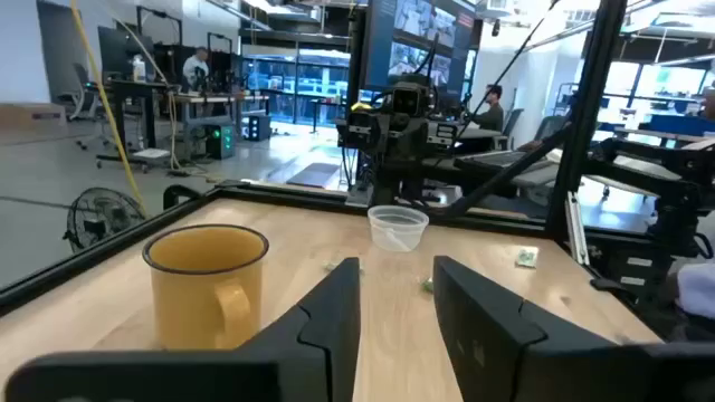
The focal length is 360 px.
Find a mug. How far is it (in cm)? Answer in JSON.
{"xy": [202, 257], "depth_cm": 39.6}
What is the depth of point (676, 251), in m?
0.72
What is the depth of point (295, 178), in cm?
431.9
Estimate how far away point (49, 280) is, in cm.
42.0
